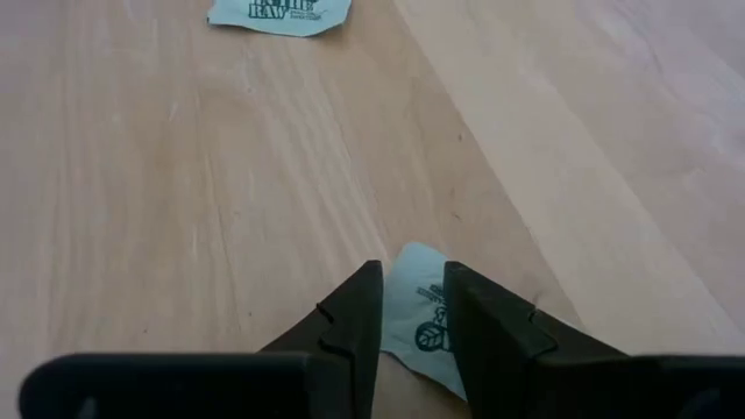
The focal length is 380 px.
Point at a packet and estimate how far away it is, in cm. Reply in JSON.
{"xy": [410, 267], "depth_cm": 11.4}
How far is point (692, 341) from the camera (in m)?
0.11
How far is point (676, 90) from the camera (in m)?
0.17
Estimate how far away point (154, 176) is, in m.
0.12
